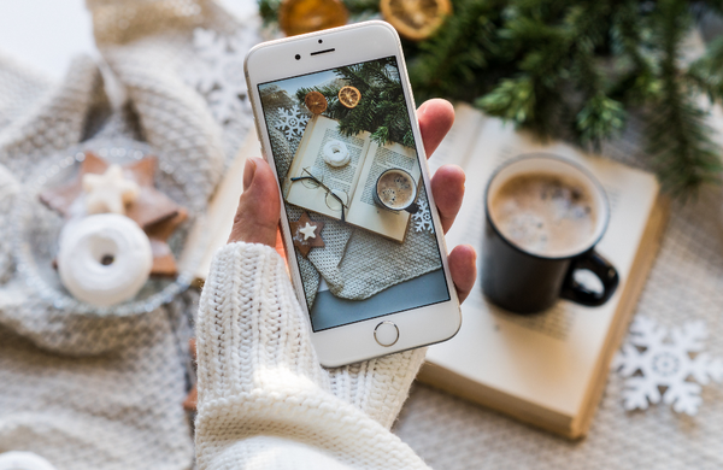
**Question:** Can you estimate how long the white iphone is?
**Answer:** The object referred to as the white iphone is roughly 163 millimeters long.

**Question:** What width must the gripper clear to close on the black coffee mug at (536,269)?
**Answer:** The breadth of the black coffee mug at (536,269) is about 86 millimeters.

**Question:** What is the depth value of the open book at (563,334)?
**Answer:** From the viewpoint of this photo, the open book at (563,334) is 486 millimeters away.

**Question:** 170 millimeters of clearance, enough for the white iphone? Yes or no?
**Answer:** Yes

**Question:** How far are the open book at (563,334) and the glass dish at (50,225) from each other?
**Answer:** The vector from the open book at (563,334) to the glass dish at (50,225) has a length of 326 millimeters.

